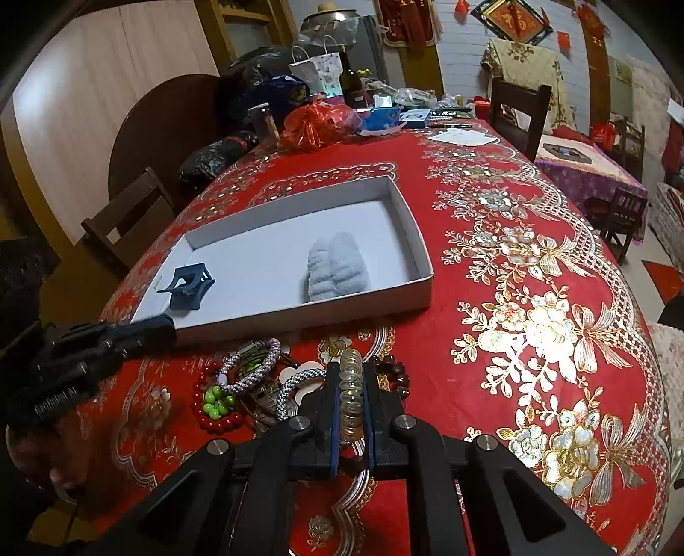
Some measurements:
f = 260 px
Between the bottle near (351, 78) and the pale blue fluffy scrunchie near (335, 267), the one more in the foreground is the pale blue fluffy scrunchie.
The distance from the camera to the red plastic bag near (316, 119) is 587 mm.
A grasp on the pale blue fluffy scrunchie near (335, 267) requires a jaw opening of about 48 mm.
